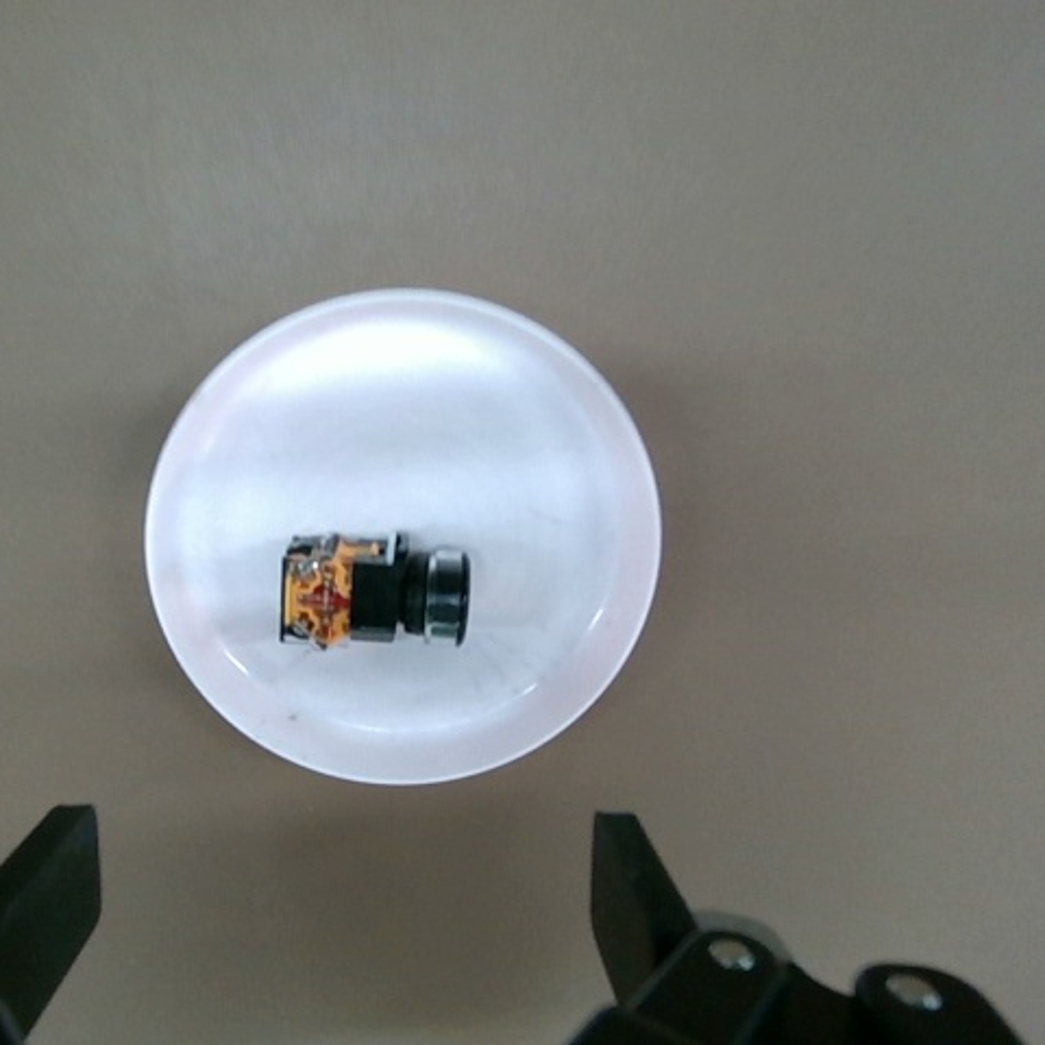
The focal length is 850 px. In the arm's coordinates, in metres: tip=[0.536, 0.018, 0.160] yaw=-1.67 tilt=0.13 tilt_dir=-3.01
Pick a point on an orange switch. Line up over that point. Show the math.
Orange switch: pixel (373, 591)
Going straight down, the gripper lands at: (361, 605)
Error right in the picture ≈ 0.004 m
Error up in the picture ≈ 0.005 m
Picture right, in the arm's axes = (cos(yaw), sin(yaw)) = (cos(-1.67), sin(-1.67)) = (-0.099, -0.995)
Picture up, in the arm's axes = (-sin(yaw), cos(yaw)) = (0.995, -0.099)
Move = error right * picture right + error up * picture up = 0.004 * (-0.099, -0.995) + 0.005 * (0.995, -0.099) = (0.005, -0.004) m
Goal = tip + move = (0.536, 0.018) + (0.005, -0.004) = (0.541, 0.014) m
Length of the move = sqrt(0.005^2 + (-0.004)^2) = 0.006 m
Lined up already (within 0.02 m)? 0.006 < 0.02, so yes
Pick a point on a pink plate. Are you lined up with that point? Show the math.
Pink plate: pixel (406, 416)
Going straight down, the gripper lands at: (361, 605)
Error right in the picture ≈ 0.017 m
Error up in the picture ≈ 0.063 m
Picture right, in the arm's axes = (cos(yaw), sin(yaw)) = (cos(-1.67), sin(-1.67)) = (-0.099, -0.995)
Picture up, in the arm's axes = (-sin(yaw), cos(yaw)) = (0.995, -0.099)
Move = error right * picture right + error up * picture up = 0.017 * (-0.099, -0.995) + 0.063 * (0.995, -0.099) = (0.061, -0.023) m
Goal = tip + move = (0.536, 0.018) + (0.061, -0.023) = (0.597, -0.005) m
Length of the move = sqrt(0.061^2 + (-0.023)^2) = 0.065 m
Lined up (within 0.02 m)? 0.065 >= 0.02, so no
